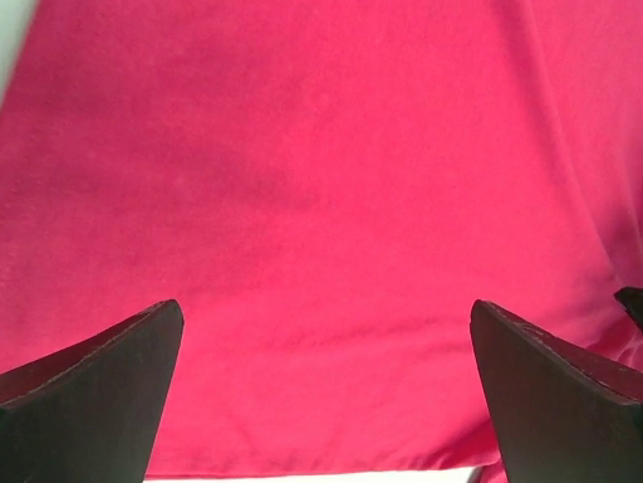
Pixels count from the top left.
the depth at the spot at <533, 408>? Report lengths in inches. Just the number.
4.0
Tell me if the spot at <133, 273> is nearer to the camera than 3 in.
No
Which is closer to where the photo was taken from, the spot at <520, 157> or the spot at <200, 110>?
spot at <200, 110>
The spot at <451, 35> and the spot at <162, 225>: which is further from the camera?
spot at <451, 35>
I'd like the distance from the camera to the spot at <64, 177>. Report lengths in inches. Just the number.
7.1
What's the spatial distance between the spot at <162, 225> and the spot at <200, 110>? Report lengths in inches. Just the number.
1.9
